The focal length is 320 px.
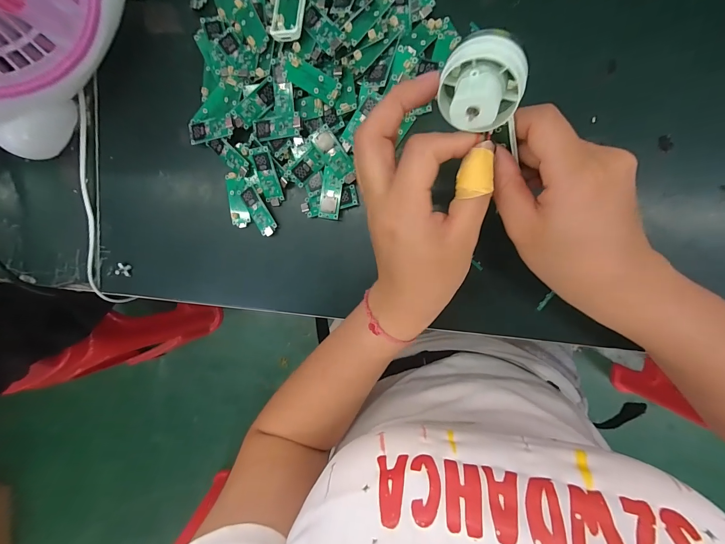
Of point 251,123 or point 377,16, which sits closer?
point 377,16

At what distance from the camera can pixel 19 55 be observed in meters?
0.270

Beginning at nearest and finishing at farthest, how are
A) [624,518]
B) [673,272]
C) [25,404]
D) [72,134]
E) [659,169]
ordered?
[624,518], [673,272], [659,169], [72,134], [25,404]

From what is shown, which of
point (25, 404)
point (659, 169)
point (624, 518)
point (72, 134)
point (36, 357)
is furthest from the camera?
point (25, 404)

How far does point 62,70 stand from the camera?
273 millimetres

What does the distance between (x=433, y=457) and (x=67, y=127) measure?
16.98 inches

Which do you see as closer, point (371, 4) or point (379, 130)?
point (379, 130)

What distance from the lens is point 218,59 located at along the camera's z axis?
0.281m

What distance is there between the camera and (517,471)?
16.2cm

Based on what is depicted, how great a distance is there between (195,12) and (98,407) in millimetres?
1568

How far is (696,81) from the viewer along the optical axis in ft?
0.778

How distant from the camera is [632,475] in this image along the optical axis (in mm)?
161

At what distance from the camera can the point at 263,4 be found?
27.3 centimetres

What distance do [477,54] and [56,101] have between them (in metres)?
0.374

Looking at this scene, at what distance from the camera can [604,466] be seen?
165 mm

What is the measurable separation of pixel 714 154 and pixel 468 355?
255 mm

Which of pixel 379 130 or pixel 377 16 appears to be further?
pixel 377 16

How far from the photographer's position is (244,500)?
0.223 metres

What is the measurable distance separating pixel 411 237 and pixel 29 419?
1.710 m

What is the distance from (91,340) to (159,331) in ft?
0.668

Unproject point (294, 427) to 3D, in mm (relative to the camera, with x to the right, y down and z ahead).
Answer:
(-56, 130, 265)

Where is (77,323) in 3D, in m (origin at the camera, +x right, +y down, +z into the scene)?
(-0.623, 0.113, 0.696)

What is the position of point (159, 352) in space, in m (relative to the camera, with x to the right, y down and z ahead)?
(-0.661, 0.261, 1.036)
